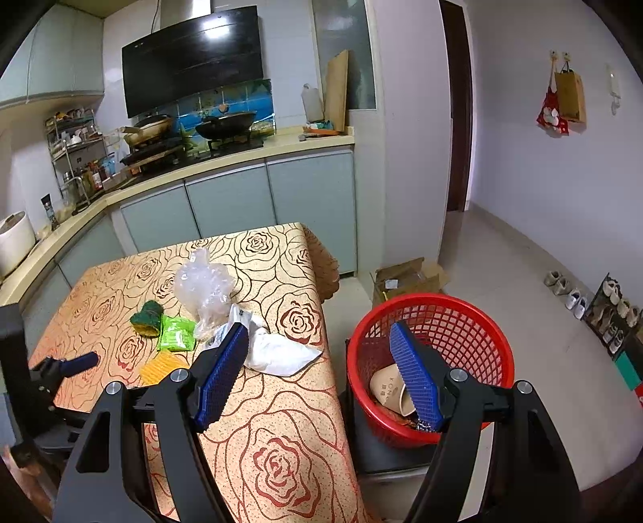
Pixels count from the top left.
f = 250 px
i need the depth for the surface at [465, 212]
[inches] 79.4 in
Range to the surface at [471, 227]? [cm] 177.4 cm
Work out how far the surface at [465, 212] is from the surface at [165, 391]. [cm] 247.9 cm
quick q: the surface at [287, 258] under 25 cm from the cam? No
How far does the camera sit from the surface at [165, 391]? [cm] 6.2 cm
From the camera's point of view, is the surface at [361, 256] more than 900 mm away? Yes
